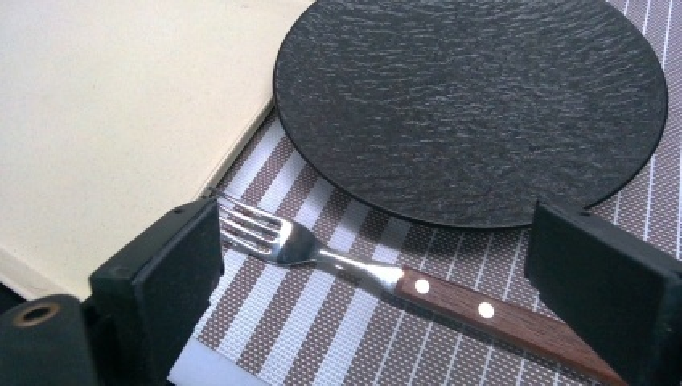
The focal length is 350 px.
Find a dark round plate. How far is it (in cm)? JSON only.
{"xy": [470, 105], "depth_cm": 19.9}
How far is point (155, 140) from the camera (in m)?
0.22
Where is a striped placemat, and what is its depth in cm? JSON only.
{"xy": [322, 338], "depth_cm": 15.6}
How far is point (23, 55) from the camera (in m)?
0.27
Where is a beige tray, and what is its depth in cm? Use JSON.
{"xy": [121, 121], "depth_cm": 23.1}
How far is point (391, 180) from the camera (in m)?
0.17
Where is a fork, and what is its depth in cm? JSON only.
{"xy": [291, 242], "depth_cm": 17.6}
